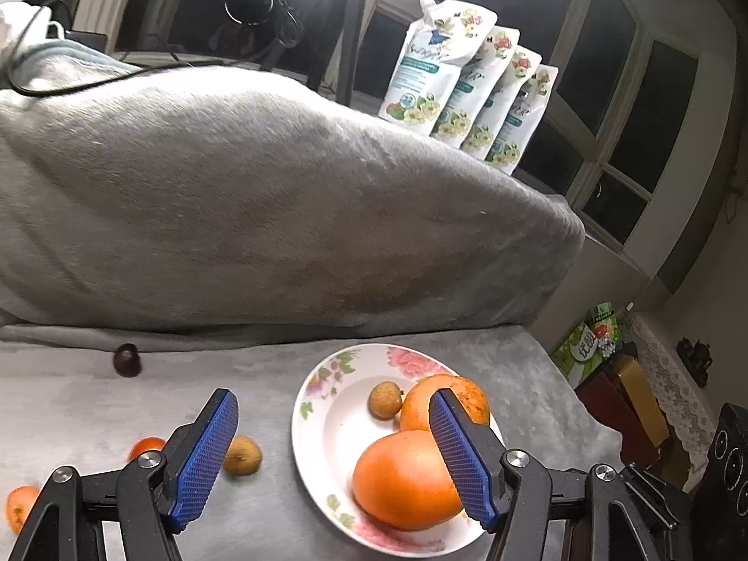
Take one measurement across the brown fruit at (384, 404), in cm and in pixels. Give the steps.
Real span ≈ 3.1 cm
Edges: (384, 381), (384, 419)
Span in pixels = 419 - 381 = 38 px
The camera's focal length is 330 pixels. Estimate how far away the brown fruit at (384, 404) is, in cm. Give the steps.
Depth = focal length * real span / span in pixels = 330 * 3.1 / 38 = 26.9 cm
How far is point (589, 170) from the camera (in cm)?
137.8
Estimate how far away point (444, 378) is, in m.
0.237
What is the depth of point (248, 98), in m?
0.155
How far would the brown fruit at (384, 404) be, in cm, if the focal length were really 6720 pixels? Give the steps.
Depth = focal length * real span / span in pixels = 6720 * 3.1 / 38 = 548.2 cm
